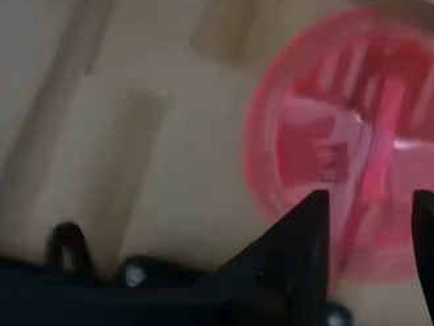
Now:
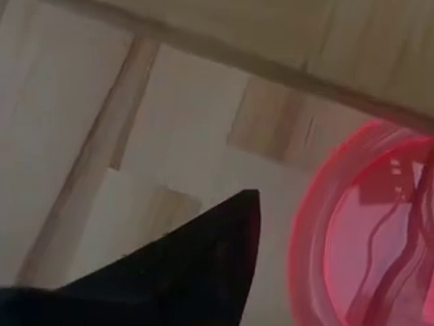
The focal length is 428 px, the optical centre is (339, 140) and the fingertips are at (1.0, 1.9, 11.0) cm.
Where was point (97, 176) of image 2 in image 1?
[73, 82]
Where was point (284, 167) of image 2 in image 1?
[236, 73]
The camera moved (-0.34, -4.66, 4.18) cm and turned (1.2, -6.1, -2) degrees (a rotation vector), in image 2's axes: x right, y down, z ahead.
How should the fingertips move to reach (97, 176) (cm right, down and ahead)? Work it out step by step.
Same point in image 1: (73, 82)
Lens distortion: small
Without the rotation = (73, 82) rotated by (-1.2, 6.1, 2) degrees = (135, 86)
Parallax in y = 86 - 176 = -90 px
Pixels from centre = 86 - 140 = -54 px
Depth = (focal length × move down - pixels from centre × move ahead) / parallax = (428 × (-4.66) - (-54) × 4.18) / (-90) = (-1994.48 - (-225.72)) / (-90) = -1768.76 / (-90) = 19.7 cm
Right of the camera = (x - centre x) × depth / focal length = (97 - 339) × 19.7 / 428 = -11.1 cm
Down from the camera = (y - centre y) × depth / focal length = (176 - 140) × 19.7 / 428 = 1.7 cm
From the fingertips = (right, down, depth) - fingertips = (-11.1, 1.7, 19.7) - (1.0, 1.9, 11.0) = (-12.1, -0.2, 8.7) cm
Between the fingers? no
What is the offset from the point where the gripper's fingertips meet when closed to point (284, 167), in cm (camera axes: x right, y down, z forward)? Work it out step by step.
Same point in image 1: (236, 73)
Lens distortion: small
Without the rotation = (236, 73) rotated by (-1.2, 6.1, 2) degrees = (286, 81)
Parallax in y = 81 - 167 = -86 px
Pixels from centre = 81 - 140 = -59 px
Depth = (focal length × move down - pixels from centre × move ahead) / parallax = (428 × (-4.66) - (-59) × 4.18) / (-86) = (-1994.48 - (-246.62)) / (-86) = -1747.86 / (-86) = 20.3 cm
Right of the camera = (x - centre x) × depth / focal length = (284 - 339) × 20.3 / 428 = -2.6 cm
Down from the camera = (y - centre y) × depth / focal length = (167 - 140) × 20.3 / 428 = 1.3 cm
From the fingertips = (right, down, depth) - fingertips = (-2.6, 1.3, 20.3) - (1.0, 1.9, 11.0) = (-3.6, -0.6, 9.3) cm
Between the fingers? no
